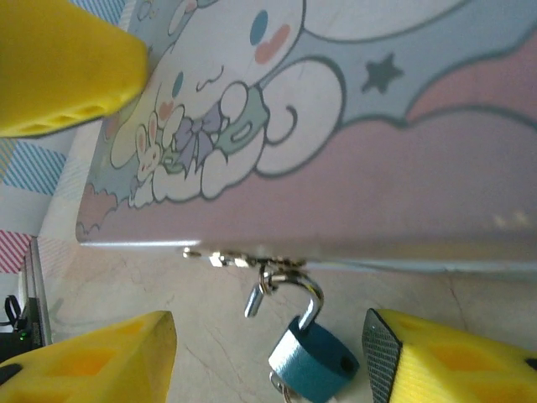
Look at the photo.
Query: Looking at the photo, should the gripper move up or down to decrease its distance from the light-blue cartoon tin @ 377,159?
Result: up
Query: Which way in the image, up or down, should the robot move the padlock @ 315,363 to put it at the light-blue cartoon tin @ 377,159?
Result: up
Query: To get the padlock @ 315,363 over to the light-blue cartoon tin @ 377,159, would it have to move closer to the camera or farther from the camera?
Result: closer
Query: Is the gripper located right or left of the light-blue cartoon tin @ 377,159 in the camera view?
Result: left
Query: In this frame, does nudging the gripper right put more distance between it and the padlock @ 315,363? (Y/N)
Result: N
